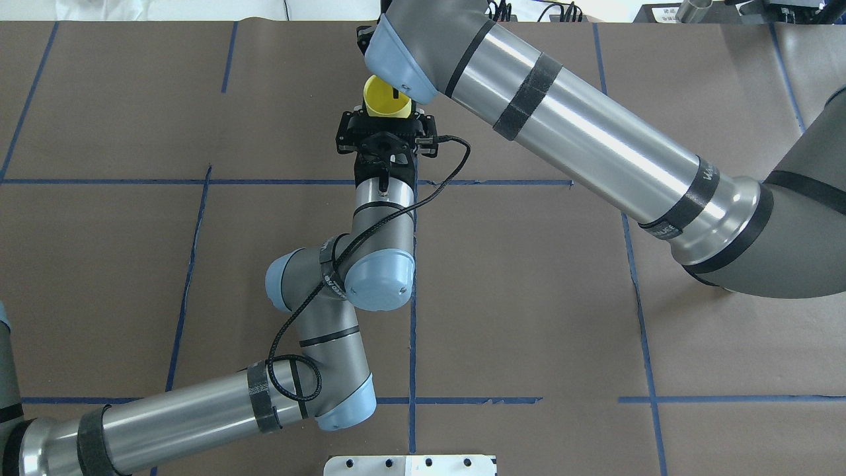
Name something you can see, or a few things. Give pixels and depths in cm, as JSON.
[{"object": "yellow plastic cup", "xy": [379, 99], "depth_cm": 63.6}, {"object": "silver metal cup", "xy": [689, 11], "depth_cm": 107.6}]
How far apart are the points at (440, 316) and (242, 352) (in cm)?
34.1
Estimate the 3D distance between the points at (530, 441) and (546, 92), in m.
0.57
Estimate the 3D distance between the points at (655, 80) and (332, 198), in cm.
72.3
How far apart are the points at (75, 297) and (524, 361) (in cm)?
79.0
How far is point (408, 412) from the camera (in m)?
0.75
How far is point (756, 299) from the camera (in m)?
0.82
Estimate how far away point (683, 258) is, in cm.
42.3
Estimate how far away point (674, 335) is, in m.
0.80
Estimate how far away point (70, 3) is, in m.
1.15
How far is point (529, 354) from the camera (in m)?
0.79
